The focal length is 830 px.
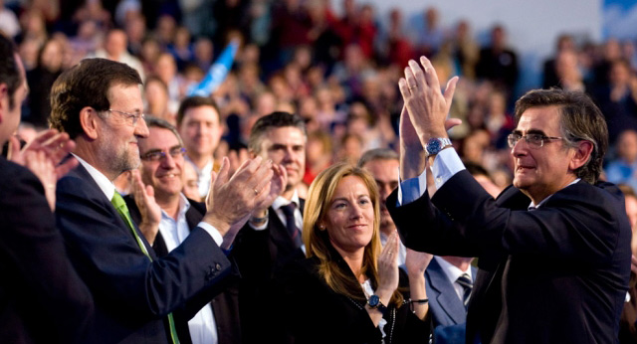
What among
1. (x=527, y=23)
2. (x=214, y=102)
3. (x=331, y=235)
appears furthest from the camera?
(x=527, y=23)

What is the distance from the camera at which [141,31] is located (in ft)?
34.2

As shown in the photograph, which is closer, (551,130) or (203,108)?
(551,130)

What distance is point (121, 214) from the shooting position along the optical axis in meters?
2.94

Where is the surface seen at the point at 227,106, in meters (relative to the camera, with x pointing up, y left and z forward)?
(0.76, 1.06, 9.66)

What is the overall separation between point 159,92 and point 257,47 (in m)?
5.03

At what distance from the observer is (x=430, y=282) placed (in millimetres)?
4160

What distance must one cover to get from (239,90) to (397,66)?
11.2 feet

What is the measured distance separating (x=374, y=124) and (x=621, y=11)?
5.34 m

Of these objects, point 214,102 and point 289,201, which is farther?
point 214,102

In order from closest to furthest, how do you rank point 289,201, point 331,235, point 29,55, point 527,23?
point 331,235 < point 289,201 < point 29,55 < point 527,23

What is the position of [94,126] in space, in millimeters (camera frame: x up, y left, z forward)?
(160, 793, 2934)

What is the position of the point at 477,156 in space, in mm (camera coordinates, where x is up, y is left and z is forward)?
(167, -1720, 8992)

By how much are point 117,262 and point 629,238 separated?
176cm

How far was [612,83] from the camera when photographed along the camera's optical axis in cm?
1141

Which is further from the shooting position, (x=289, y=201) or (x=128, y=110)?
(x=289, y=201)

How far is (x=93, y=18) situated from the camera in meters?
10.4

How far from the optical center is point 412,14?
14.3 metres

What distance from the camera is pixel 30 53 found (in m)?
8.46

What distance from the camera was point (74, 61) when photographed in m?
8.84

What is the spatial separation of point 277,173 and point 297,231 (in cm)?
42

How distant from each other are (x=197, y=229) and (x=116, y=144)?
444 millimetres

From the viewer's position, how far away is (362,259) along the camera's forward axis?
159 inches
